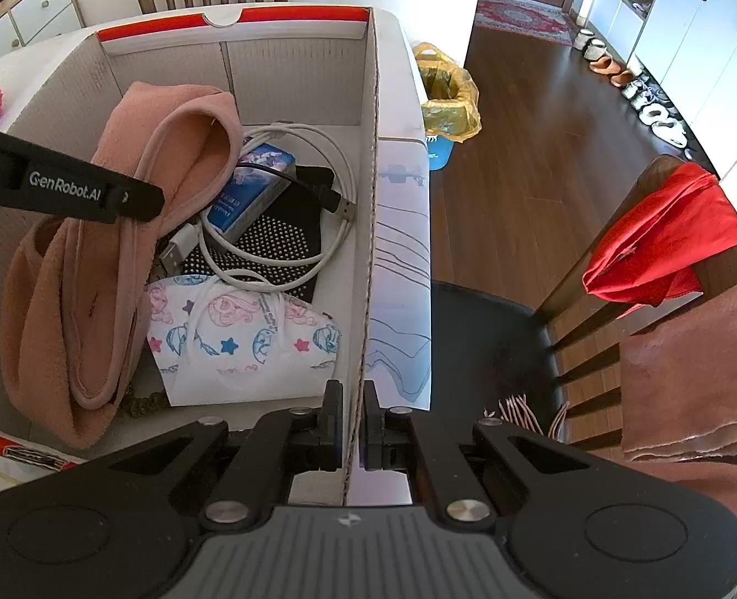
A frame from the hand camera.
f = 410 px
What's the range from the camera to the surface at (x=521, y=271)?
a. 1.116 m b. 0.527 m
a

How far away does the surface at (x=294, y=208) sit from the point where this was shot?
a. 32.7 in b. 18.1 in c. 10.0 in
c

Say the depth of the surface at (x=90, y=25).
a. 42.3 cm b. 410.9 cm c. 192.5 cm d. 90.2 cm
d

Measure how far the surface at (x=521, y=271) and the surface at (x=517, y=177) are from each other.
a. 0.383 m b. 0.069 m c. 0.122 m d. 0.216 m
a

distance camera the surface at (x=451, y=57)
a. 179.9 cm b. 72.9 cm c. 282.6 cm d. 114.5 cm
d

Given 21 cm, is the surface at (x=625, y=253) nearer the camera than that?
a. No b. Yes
a

